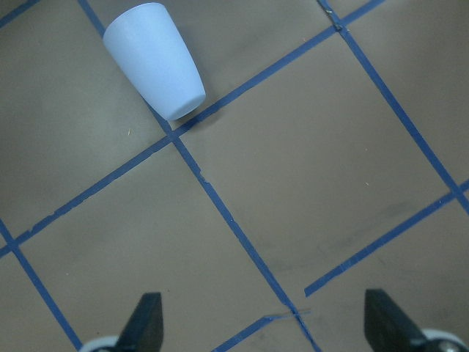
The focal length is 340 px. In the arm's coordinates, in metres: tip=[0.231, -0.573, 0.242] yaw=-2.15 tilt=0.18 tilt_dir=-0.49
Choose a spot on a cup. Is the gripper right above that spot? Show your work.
Cup: pixel (143, 40)
Where the gripper would land: (252, 241)
Error right in the image ≈ -0.105 m
Error up in the image ≈ 0.213 m
Image right, in the arm's axes = (cos(yaw), sin(yaw)) = (cos(-2.15), sin(-2.15)) = (-0.547, -0.837)
Image up, in the arm's axes = (-sin(yaw), cos(yaw)) = (0.837, -0.547)
Move = error right × image right + error up × image up = -0.105 × (-0.547, -0.837) + 0.213 × (0.837, -0.547) = (0.236, -0.029) m
Goal = tip + move = (0.231, -0.573) + (0.236, -0.029) = (0.467, -0.602) m
Distance to move = √(0.236² + (-0.029)²) = 0.238 m
Lined up (within 0.02 m)? 0.238 ≥ 0.02, so no
